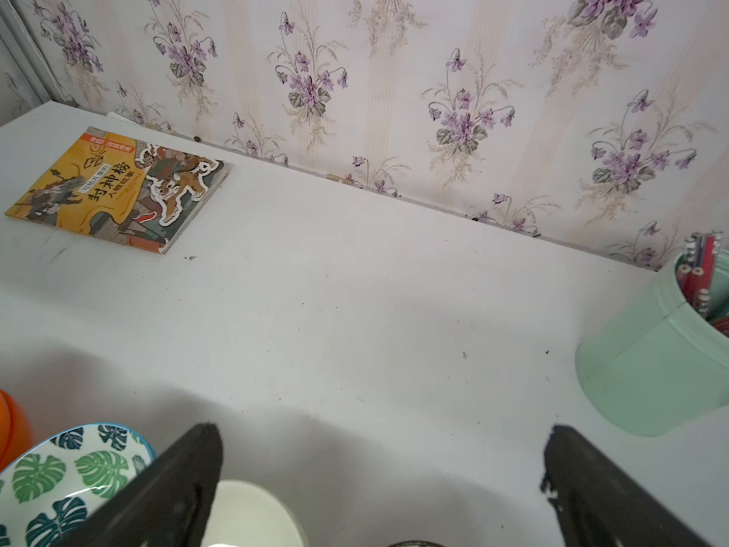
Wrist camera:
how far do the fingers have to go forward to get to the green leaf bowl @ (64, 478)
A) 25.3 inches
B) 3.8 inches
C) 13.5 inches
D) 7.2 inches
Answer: B
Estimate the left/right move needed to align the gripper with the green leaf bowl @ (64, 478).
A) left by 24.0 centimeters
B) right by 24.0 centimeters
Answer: A
